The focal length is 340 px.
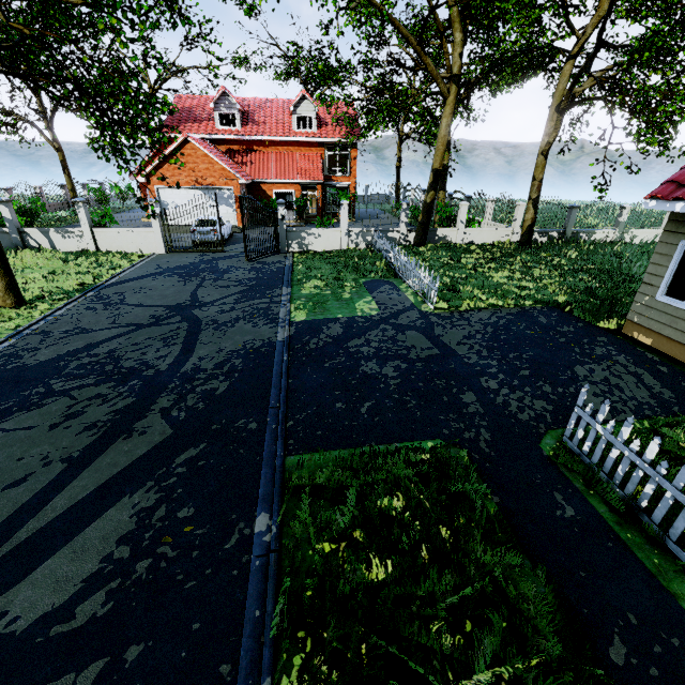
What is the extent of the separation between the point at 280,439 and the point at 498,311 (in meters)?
7.88

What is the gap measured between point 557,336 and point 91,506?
1010cm

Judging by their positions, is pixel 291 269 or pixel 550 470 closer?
pixel 550 470

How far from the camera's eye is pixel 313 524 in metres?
4.20

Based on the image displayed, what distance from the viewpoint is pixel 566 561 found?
3807 mm

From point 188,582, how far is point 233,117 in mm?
31811

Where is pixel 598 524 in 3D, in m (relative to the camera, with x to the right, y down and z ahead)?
(3.15, 2.24, 4.21)

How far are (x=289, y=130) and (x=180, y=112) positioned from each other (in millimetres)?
8989

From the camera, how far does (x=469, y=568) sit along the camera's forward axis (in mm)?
3617

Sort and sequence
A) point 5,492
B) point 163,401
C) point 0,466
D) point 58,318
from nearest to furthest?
point 5,492
point 0,466
point 163,401
point 58,318

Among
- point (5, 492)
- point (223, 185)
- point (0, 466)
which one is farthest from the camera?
point (223, 185)

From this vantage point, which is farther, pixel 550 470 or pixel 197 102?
pixel 197 102

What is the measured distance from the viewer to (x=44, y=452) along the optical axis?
17.3 feet

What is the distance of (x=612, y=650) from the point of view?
310 centimetres

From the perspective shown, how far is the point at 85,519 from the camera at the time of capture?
429 centimetres

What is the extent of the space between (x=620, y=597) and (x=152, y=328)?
10475 mm

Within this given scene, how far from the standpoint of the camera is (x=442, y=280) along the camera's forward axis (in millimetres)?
12555

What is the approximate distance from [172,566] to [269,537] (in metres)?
1.06

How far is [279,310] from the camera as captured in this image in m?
10.9

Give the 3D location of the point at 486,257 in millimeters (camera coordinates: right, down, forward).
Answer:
(6824, -4033, 16234)

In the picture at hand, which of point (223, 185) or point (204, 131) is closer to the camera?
point (223, 185)

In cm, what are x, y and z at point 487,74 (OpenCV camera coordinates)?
(838, -1549, 1978)

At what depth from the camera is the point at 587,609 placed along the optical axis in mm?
3387
